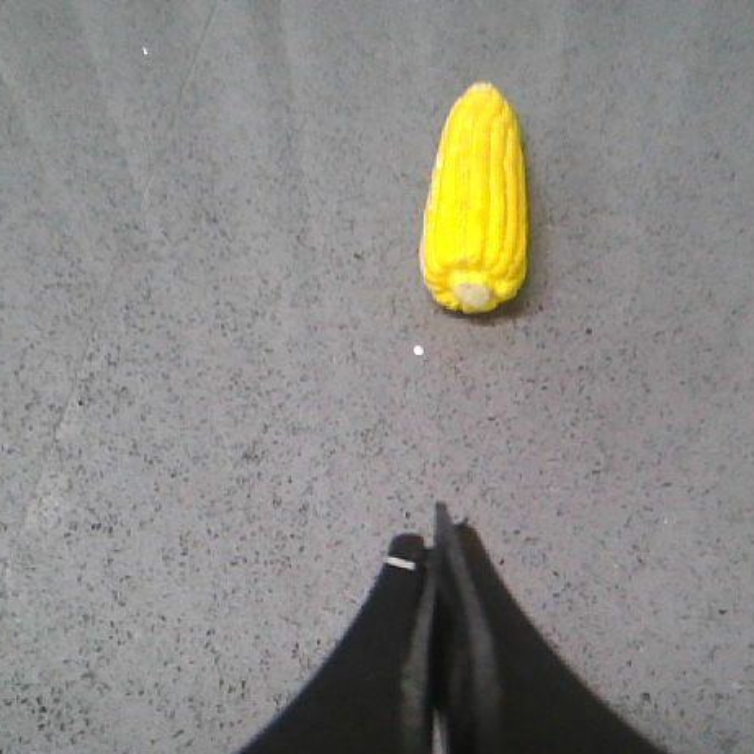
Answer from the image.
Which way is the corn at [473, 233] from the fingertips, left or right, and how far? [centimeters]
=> For the corn at [473, 233]: 1.8 centimeters right.
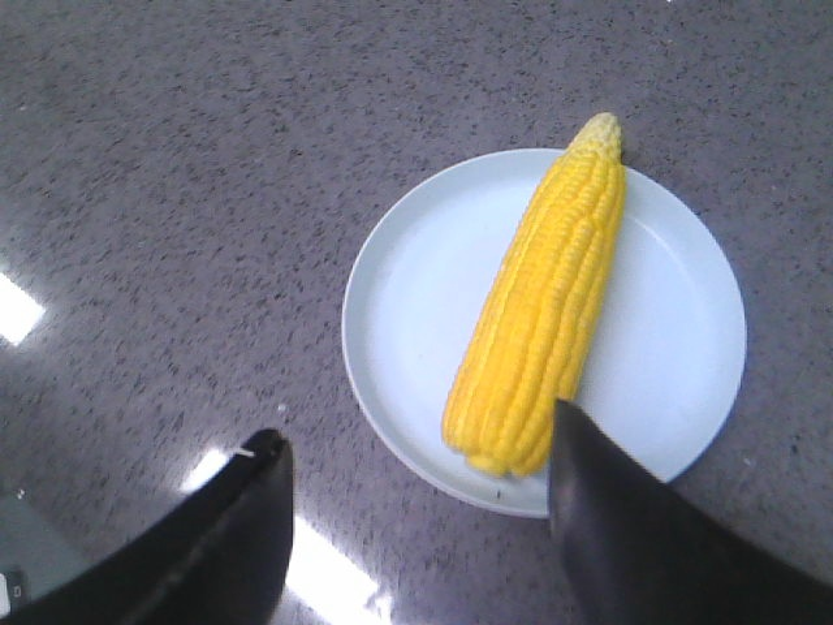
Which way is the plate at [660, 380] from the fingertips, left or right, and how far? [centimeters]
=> For the plate at [660, 380]: 11.1 centimeters right.
